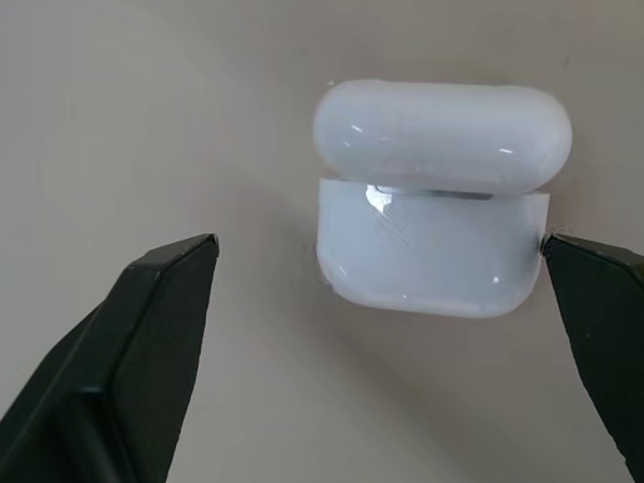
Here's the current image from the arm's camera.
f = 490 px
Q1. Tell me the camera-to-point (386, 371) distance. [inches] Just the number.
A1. 4.4

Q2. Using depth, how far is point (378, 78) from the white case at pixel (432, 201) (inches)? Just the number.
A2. 1.3

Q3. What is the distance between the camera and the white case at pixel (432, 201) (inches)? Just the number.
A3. 3.8

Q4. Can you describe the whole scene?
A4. A shiny white case with rounded edges, resembling an earbud case, lies on a plain greyish-beige surface with its lid partly open. Dark gripper fingers reach in from the left and right, the right one close to the case. Nothing else stands out on the surface.

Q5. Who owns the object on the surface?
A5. The photo can't show that.

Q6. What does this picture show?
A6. A glossy white earbud-style case with its lid tilted open sits on a plain surface between two dark gripper fingers.

